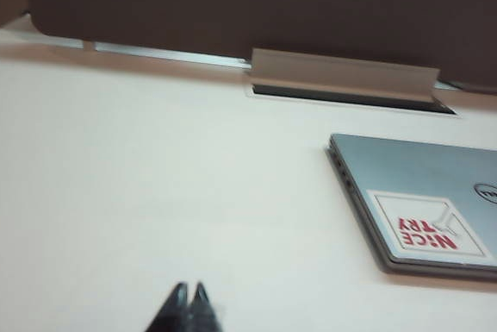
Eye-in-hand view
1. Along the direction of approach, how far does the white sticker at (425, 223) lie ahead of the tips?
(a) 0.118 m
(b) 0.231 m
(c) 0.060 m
(b)
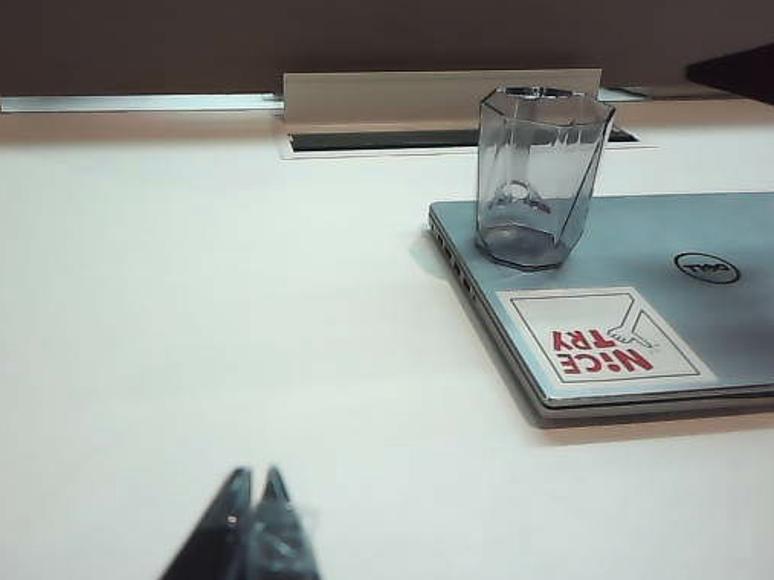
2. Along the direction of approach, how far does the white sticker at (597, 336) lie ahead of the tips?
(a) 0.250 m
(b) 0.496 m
(a)
